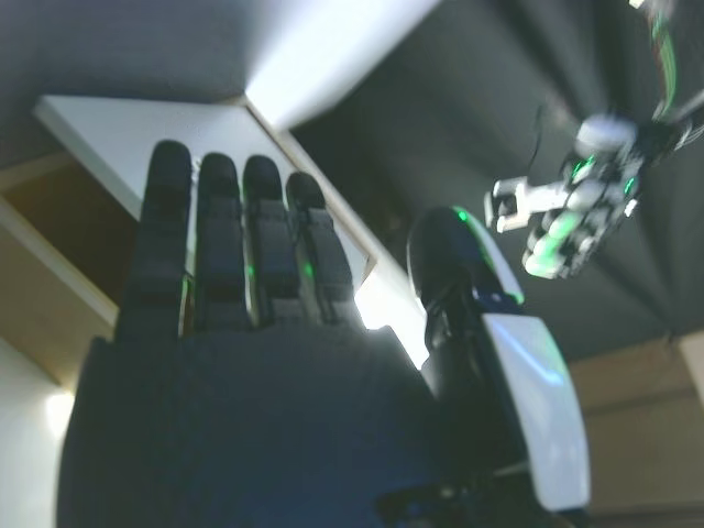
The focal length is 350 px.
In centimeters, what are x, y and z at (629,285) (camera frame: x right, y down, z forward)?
(73.7, 0.4, 90.9)

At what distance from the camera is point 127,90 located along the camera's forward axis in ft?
0.833

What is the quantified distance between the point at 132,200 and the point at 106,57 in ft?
0.317

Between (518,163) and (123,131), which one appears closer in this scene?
(123,131)

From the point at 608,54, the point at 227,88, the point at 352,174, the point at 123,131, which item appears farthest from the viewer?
the point at 352,174

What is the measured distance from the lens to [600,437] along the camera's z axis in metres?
2.013

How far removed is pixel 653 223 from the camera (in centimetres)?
81.9

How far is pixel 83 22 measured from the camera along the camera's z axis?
0.569ft

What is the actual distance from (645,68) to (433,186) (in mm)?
509

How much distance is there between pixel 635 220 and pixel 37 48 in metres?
1.075

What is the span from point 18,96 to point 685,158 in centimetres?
110.0

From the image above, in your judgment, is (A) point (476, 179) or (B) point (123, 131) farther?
(A) point (476, 179)

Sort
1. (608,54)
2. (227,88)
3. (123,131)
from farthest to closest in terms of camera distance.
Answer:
(608,54) > (227,88) > (123,131)

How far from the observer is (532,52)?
0.735m

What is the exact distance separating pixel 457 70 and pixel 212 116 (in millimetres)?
660

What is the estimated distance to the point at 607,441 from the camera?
1964 millimetres

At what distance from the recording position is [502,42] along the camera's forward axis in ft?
2.424

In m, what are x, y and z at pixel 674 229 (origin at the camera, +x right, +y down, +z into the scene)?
(0.782, -0.134, 0.815)

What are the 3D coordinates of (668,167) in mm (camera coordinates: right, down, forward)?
(713, -264, 755)

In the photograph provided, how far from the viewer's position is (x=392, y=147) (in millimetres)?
911

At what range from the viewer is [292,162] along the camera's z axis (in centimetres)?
45.3

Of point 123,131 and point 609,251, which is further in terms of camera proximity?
point 609,251

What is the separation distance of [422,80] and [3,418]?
93.0 centimetres
